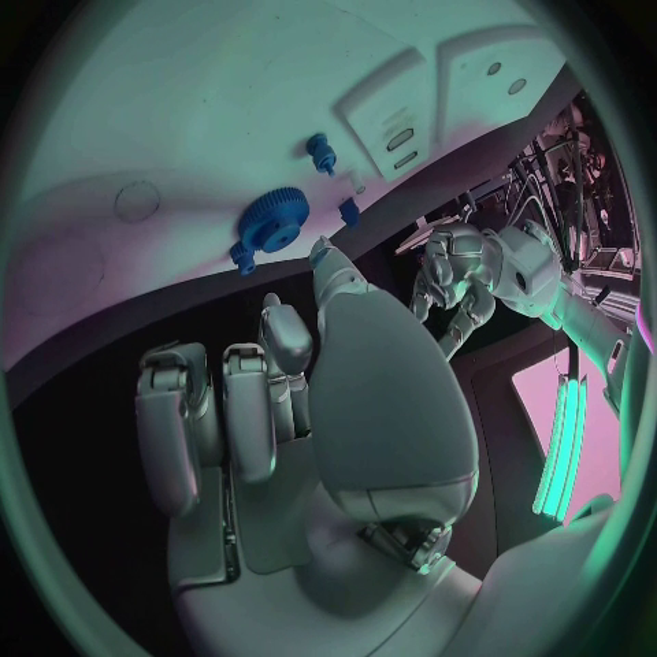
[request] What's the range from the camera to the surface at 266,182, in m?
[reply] 0.104 m
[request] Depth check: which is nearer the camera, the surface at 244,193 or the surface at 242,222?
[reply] the surface at 244,193
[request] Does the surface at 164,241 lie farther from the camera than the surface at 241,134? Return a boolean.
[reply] true
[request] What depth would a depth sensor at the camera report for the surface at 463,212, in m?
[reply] 1.019 m
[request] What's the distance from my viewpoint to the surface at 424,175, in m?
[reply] 0.212 m
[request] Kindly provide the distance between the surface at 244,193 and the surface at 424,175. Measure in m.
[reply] 0.253 m
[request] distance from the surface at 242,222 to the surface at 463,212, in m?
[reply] 1.526 m
